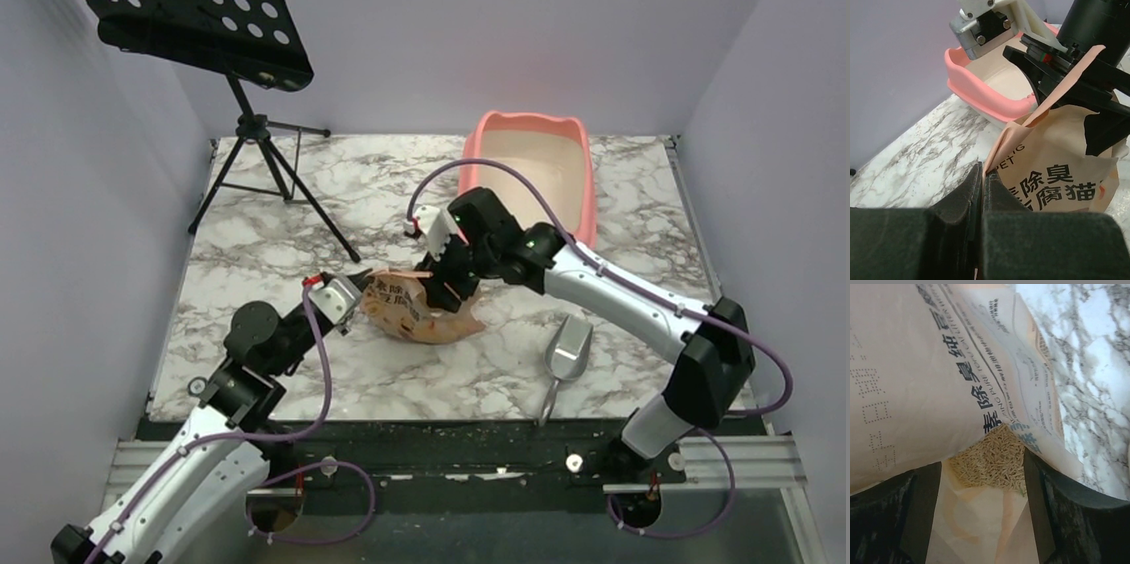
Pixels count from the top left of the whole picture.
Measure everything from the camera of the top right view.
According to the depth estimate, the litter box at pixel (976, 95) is 505 millimeters from the camera.
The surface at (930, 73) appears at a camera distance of 691 millimeters.
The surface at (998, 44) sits 157 millimeters from the camera.
